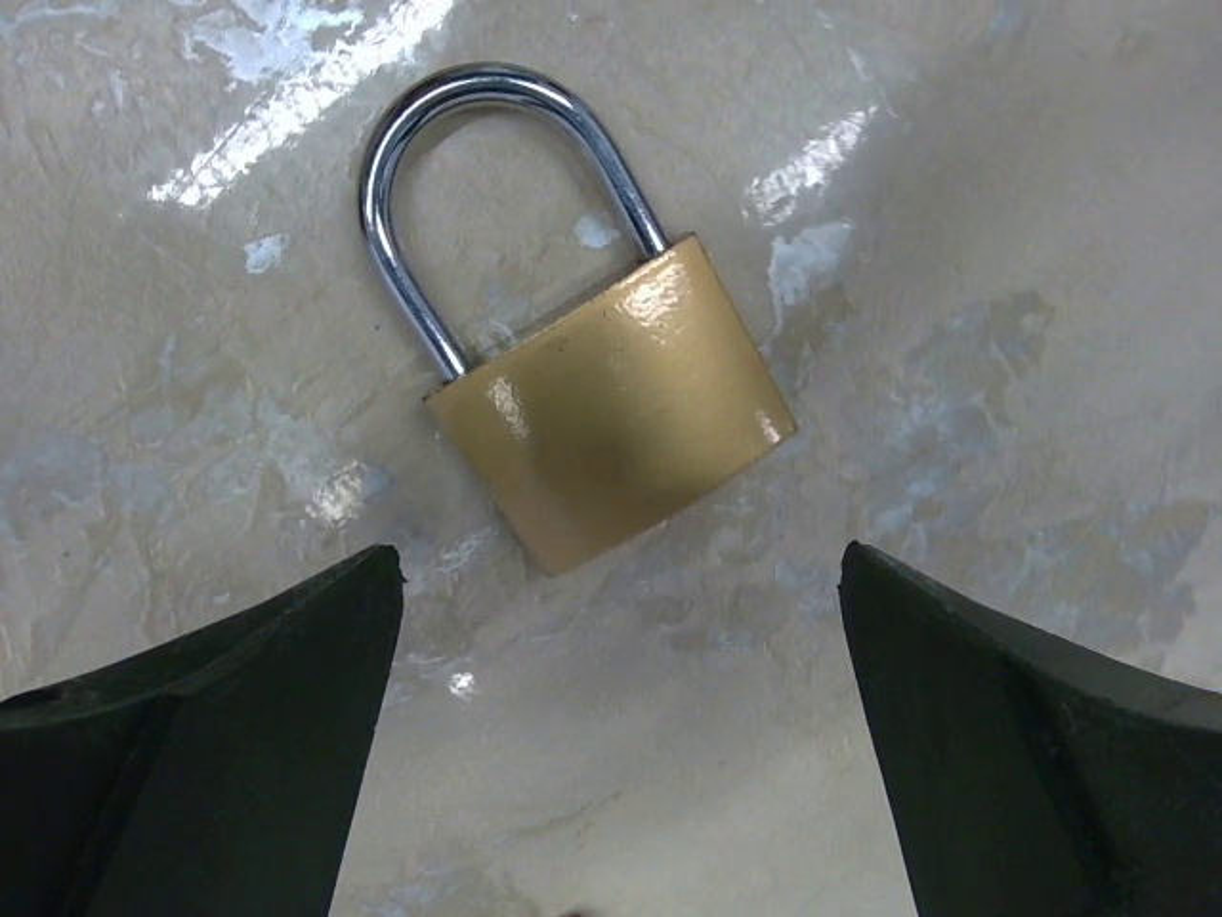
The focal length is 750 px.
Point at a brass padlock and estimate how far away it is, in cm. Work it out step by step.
Location: (642, 400)
Edges: (419, 86), (677, 510)
Span in pixels = sqrt((677 - 419)^2 + (510 - 86)^2) = 496 px
Physical span ≈ 9.9 cm
Depth = focal length * physical span / span in pixels = 750 * 9.9 / 496 = 15.0 cm
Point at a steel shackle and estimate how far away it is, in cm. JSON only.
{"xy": [472, 85], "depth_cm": 14.3}
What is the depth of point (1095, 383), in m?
0.19
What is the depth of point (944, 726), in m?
0.10
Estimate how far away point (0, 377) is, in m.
0.16
